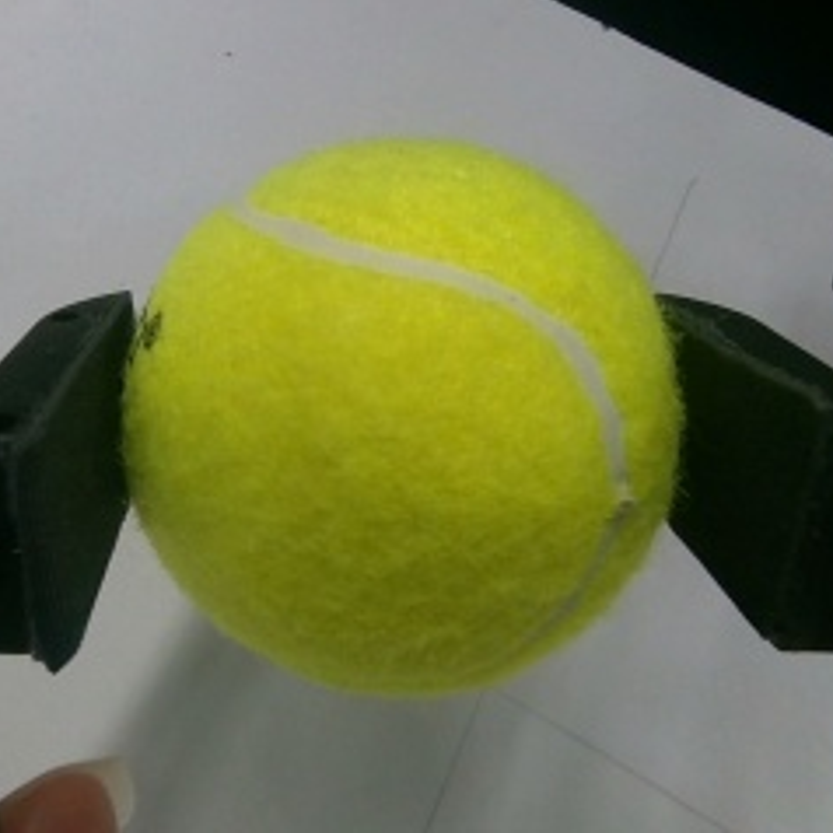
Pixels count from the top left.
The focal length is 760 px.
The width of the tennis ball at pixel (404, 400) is 5 centimetres.
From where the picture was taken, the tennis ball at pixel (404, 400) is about 6 centimetres away.
